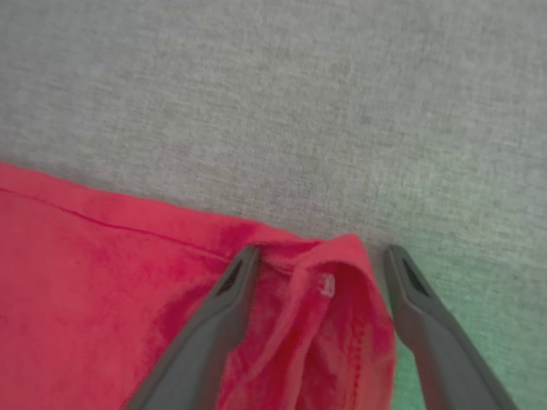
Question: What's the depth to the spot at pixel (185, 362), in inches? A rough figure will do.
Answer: 3 in

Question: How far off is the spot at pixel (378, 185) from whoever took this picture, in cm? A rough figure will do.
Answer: 10 cm

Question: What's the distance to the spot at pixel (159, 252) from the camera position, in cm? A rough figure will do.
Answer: 10 cm

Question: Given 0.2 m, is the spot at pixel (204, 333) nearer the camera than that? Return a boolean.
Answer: true

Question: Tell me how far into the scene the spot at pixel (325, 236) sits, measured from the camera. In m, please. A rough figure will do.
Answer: 0.10 m

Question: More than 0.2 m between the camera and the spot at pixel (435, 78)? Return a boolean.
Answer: false

